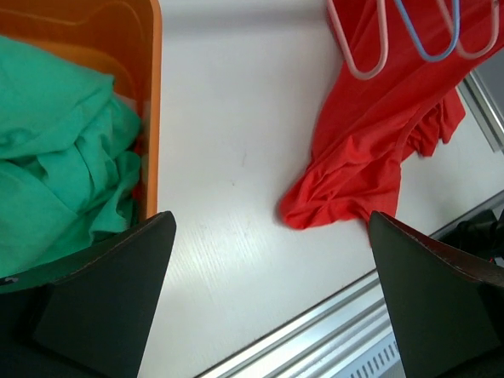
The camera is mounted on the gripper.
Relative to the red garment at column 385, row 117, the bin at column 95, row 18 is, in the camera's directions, 35.9 cm to the left, 10.0 cm up and 8.4 cm back.
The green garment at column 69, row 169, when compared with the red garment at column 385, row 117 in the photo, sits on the left.
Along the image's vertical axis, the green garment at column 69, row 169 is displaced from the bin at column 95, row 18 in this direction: down.
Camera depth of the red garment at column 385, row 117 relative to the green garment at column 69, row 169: farther.
